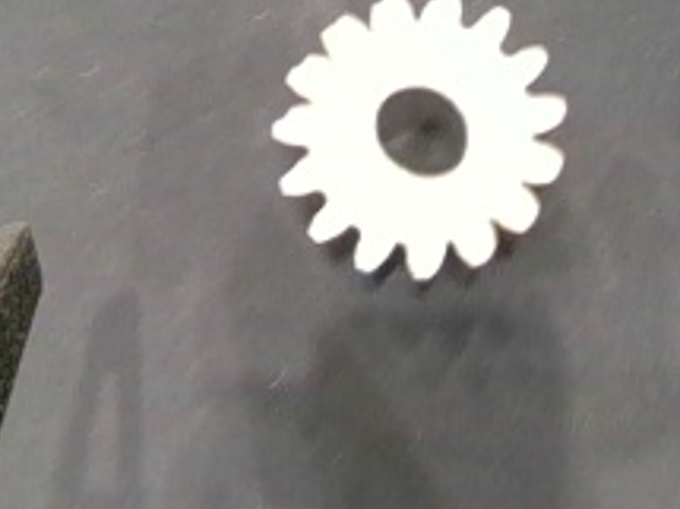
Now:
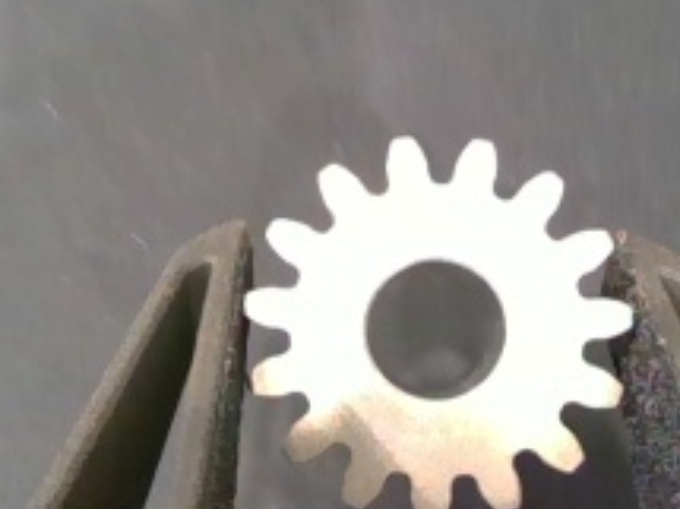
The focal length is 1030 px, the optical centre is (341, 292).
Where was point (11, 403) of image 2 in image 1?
out of view
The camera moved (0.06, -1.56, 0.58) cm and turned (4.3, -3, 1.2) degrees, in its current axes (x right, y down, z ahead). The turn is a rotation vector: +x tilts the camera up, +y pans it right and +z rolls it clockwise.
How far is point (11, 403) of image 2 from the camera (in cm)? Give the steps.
Same point in image 1: out of view, so can't triangulate
Depth by eye ≈ 17.7 cm
